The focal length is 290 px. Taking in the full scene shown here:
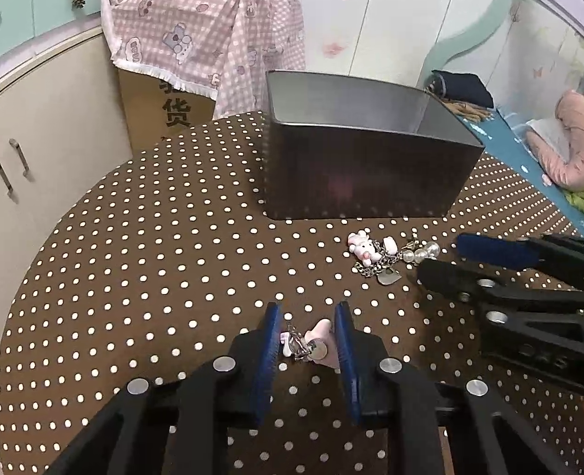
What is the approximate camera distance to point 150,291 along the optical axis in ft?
0.466

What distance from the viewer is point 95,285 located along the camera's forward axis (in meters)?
0.138

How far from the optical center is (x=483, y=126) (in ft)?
3.633

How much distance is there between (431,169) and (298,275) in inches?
4.21

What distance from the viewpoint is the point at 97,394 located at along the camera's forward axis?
0.330 feet

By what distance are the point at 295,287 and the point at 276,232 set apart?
0.039m

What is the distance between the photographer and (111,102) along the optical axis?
2.430 ft

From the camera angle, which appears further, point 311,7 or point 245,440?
point 311,7

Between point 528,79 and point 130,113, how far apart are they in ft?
6.719

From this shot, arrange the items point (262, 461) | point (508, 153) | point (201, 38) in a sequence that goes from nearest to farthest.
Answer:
point (262, 461)
point (201, 38)
point (508, 153)

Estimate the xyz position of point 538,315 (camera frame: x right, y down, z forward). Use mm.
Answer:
(95, 30, 78)

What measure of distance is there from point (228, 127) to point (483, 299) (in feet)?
0.814

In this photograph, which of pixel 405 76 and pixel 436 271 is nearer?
pixel 436 271

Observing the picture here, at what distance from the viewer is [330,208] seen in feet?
0.596

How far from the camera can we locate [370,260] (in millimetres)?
162

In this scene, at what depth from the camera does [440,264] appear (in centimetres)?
14.3

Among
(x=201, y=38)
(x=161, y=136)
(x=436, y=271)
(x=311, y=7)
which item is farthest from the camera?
(x=311, y=7)

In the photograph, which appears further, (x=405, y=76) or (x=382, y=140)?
(x=405, y=76)

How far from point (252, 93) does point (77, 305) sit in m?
0.736

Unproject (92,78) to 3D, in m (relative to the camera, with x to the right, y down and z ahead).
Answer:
(-0.605, -0.469, 0.606)

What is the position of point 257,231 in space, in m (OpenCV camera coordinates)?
(-0.021, -0.004, 0.177)

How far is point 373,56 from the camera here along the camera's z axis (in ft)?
4.080

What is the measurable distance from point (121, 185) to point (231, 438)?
7.42 inches
